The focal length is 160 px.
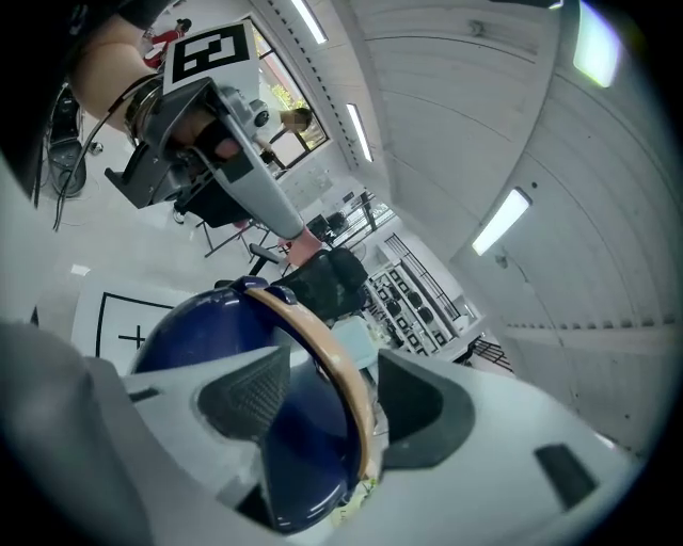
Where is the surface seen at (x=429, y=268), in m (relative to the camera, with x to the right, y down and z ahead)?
(4.498, -0.152, 7.044)

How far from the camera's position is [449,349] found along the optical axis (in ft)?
8.105

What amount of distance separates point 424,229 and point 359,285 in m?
3.071

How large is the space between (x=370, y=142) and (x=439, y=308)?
3424 mm

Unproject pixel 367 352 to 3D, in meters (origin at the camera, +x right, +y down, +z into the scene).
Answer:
(0.424, 1.062, 1.956)

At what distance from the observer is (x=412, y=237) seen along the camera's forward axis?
273.43 inches

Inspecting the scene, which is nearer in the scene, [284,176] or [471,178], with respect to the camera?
[471,178]

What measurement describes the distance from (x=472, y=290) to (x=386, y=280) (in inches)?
71.30

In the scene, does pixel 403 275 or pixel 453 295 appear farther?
pixel 453 295

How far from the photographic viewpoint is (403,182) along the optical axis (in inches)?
110.15

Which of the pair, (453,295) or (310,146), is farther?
(453,295)

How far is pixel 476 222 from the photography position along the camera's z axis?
1741 millimetres

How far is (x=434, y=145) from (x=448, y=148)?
222 mm

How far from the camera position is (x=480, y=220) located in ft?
5.279

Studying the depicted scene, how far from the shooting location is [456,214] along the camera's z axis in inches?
81.05

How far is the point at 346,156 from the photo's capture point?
151.35 inches

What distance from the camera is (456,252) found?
253.3 centimetres

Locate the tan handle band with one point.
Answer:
(319,335)
